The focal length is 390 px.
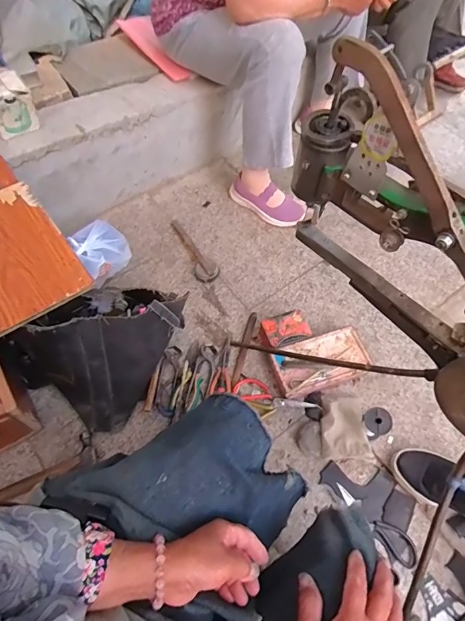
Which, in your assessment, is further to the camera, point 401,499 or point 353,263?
point 401,499

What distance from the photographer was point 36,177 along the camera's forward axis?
1099mm

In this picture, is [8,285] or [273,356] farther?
[273,356]

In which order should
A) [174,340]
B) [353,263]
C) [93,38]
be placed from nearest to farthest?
1. [353,263]
2. [174,340]
3. [93,38]

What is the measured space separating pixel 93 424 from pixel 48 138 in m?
0.763

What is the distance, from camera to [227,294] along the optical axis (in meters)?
1.116

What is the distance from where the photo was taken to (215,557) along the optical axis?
1.284 ft

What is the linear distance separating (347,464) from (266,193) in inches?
31.59

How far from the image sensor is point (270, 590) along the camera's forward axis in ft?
1.556

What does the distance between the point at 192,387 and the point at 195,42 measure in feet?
2.908

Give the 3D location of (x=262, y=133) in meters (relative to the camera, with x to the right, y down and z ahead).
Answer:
(0.080, -0.469, 1.034)

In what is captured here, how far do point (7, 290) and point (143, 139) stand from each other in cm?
66.6

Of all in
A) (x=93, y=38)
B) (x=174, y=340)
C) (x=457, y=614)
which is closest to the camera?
(x=457, y=614)

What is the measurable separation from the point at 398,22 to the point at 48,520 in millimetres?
1558

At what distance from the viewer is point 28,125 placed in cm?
104.2

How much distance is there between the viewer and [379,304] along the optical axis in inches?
21.12

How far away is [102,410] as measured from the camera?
869mm

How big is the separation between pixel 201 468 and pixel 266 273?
0.775 meters

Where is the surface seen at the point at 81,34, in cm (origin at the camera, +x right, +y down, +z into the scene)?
(-50.3, -91.6, 129.1)

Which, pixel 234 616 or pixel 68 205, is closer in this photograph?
pixel 234 616

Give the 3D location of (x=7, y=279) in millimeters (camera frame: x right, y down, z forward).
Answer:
(-453, -62, 783)

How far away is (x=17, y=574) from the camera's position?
12.85 inches

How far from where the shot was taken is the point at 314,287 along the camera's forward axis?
112.5 centimetres
